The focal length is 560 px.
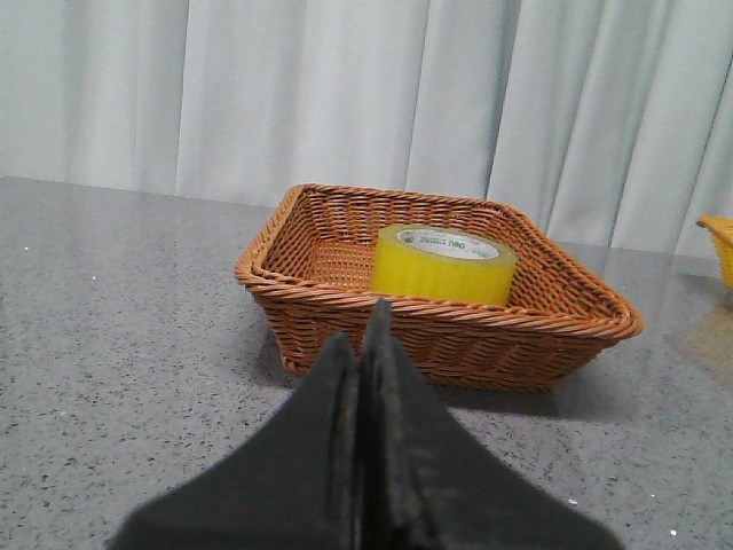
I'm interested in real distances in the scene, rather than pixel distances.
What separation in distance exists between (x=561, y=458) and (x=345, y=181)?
0.548m

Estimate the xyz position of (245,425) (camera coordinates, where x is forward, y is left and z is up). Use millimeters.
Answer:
(294, 64, -92)

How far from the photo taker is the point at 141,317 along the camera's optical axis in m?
0.404

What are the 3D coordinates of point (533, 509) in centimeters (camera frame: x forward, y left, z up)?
(6.2, -1.8, -2.8)

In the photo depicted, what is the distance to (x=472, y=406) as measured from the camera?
0.339 meters

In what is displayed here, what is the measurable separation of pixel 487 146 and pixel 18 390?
2.060 ft

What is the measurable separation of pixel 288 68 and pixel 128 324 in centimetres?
46.0

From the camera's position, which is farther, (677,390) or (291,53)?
(291,53)

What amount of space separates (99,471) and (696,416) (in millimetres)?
346

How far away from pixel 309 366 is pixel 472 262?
0.138 m

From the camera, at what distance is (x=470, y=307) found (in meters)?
0.312

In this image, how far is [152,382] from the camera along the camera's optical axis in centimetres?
32.4

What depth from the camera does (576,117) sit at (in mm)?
761

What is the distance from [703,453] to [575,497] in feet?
0.341

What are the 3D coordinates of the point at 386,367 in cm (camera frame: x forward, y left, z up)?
(10.0, -0.3, -2.1)

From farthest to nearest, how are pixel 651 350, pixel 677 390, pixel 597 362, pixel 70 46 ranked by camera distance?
pixel 70 46 → pixel 651 350 → pixel 597 362 → pixel 677 390

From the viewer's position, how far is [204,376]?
0.336m

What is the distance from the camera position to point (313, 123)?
765 mm

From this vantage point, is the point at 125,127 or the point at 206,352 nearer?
the point at 206,352

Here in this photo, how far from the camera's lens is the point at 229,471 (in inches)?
2.65

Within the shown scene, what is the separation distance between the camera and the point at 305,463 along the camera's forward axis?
6.9cm

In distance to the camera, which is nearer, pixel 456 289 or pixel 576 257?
pixel 456 289

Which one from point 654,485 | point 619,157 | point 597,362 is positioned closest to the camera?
point 654,485
